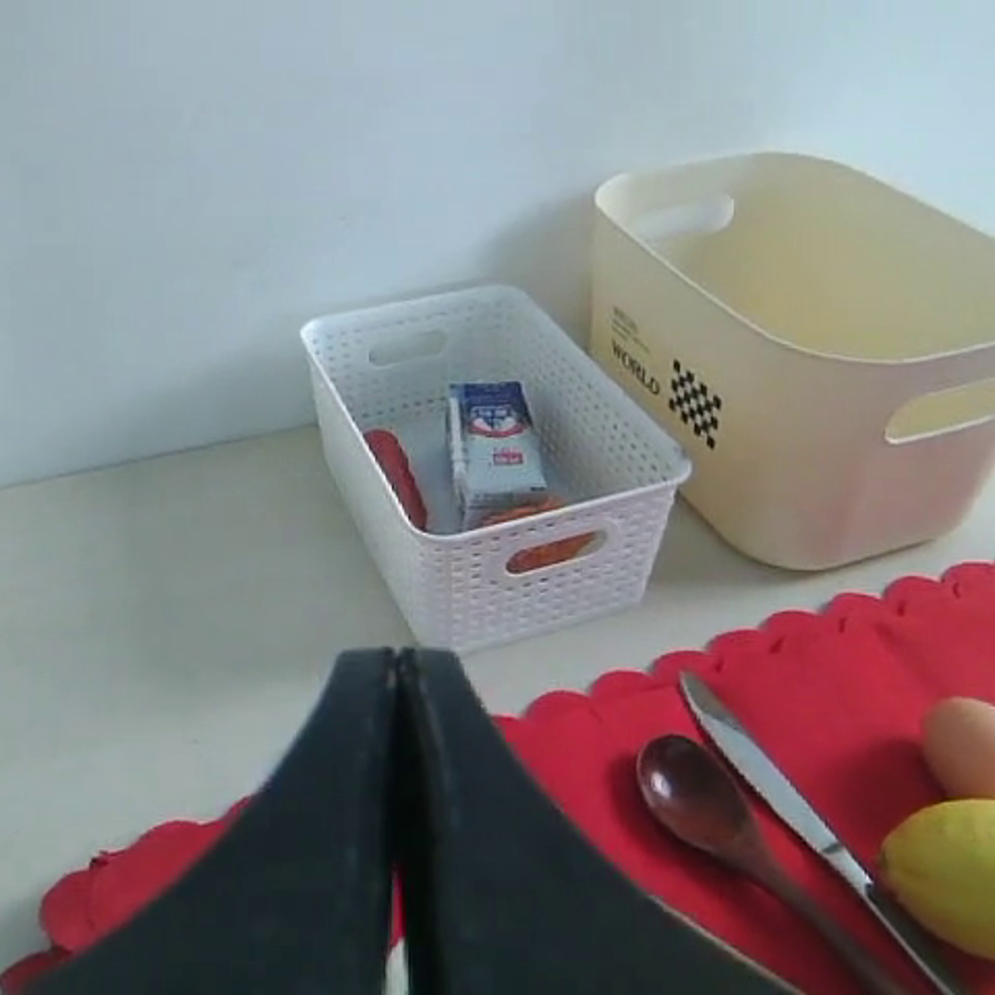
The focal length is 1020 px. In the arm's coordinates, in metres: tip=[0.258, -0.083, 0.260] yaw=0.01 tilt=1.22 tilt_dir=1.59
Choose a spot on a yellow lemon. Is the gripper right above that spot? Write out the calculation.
Yellow lemon: pixel (971, 865)
Going straight down, the gripper lands: below the picture
Gap right in the picture: about 0.199 m
Gap up in the picture: about 0.113 m
Picture right, in the arm's axes = (cos(yaw), sin(yaw)) = (cos(0.01), sin(0.01)) = (1.000, 0.010)
Picture up, in the arm's axes = (-sin(yaw), cos(yaw)) = (-0.010, 1.000)
Move = gap right * picture right + gap up * picture up = 0.199 * (1.000, 0.010) + 0.113 * (-0.010, 1.000) = (0.198, 0.115) m
New position = tip + move = (0.258, -0.083) + (0.198, 0.115) = (0.456, 0.032) m
Distance to move = sqrt(0.198^2 + 0.115^2) = 0.229 m
Lined up (within 0.02 m)? 0.229 >= 0.02, so no
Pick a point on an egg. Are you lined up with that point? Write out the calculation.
Egg: pixel (981, 751)
Going straight down, the gripper lands: below the picture
Gap right in the picture: about 0.232 m
Gap up in the picture: about 0.169 m
Picture right, in the arm's axes = (cos(yaw), sin(yaw)) = (cos(0.01), sin(0.01)) = (1.000, 0.010)
Picture up, in the arm's axes = (-sin(yaw), cos(yaw)) = (-0.010, 1.000)
Move = gap right * picture right + gap up * picture up = 0.232 * (1.000, 0.010) + 0.169 * (-0.010, 1.000) = (0.230, 0.171) m
New position = tip + move = (0.258, -0.083) + (0.230, 0.171) = (0.488, 0.088) m
Distance to move = sqrt(0.230^2 + 0.171^2) = 0.287 m
Lined up (within 0.02 m)? 0.287 >= 0.02, so no
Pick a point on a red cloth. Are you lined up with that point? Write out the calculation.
Red cloth: pixel (834, 685)
Going straight down, the gripper lands: below the picture
Gap right in the picture: about 0.201 m
Gap up in the picture: about 0.228 m
Picture right, in the arm's axes = (cos(yaw), sin(yaw)) = (cos(0.01), sin(0.01)) = (1.000, 0.010)
Picture up, in the arm's axes = (-sin(yaw), cos(yaw)) = (-0.010, 1.000)
Move = gap right * picture right + gap up * picture up = 0.201 * (1.000, 0.010) + 0.228 * (-0.010, 1.000) = (0.199, 0.230) m
New position = tip + move = (0.258, -0.083) + (0.199, 0.230) = (0.457, 0.147) m
Distance to move = sqrt(0.199^2 + 0.230^2) = 0.304 m
Lined up (within 0.02 m)? 0.304 >= 0.02, so no
